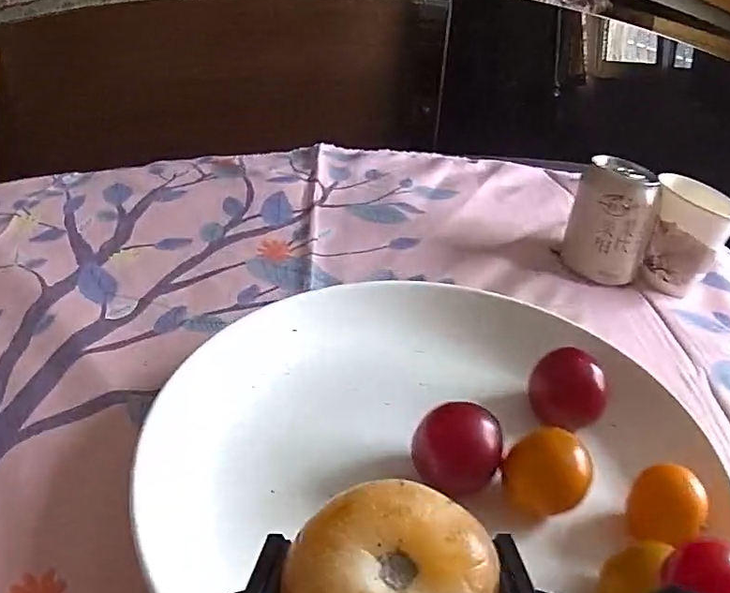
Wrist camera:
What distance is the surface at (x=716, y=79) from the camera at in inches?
44.9
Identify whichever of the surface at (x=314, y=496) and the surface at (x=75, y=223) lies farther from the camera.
surface at (x=75, y=223)
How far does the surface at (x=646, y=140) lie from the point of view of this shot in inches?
47.1
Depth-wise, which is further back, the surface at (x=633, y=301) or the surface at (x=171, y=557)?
surface at (x=633, y=301)
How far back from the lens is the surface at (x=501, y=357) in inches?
12.1
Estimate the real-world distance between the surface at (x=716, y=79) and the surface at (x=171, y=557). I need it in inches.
57.9
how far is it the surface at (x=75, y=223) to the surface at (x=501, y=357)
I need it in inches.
13.5
